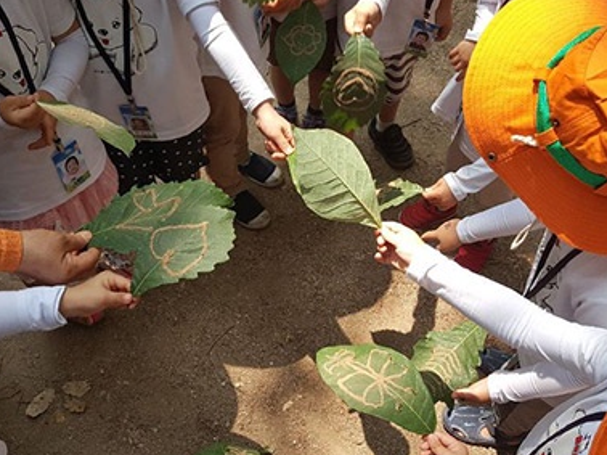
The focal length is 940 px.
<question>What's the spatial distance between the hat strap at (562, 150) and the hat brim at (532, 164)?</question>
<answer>Just about 0.060 m.</answer>
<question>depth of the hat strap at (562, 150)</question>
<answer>Roughly 0.903 m.</answer>
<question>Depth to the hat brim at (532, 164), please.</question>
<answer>Approximately 0.960 m.</answer>
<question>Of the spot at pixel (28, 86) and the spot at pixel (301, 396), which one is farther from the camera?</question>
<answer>Farther: the spot at pixel (301, 396)</answer>
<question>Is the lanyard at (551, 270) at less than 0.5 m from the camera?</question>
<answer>No</answer>
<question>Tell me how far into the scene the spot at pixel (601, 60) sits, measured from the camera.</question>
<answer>It's 0.850 m away.</answer>
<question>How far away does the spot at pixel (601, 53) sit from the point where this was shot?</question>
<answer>It's roughly 0.856 m from the lens.</answer>
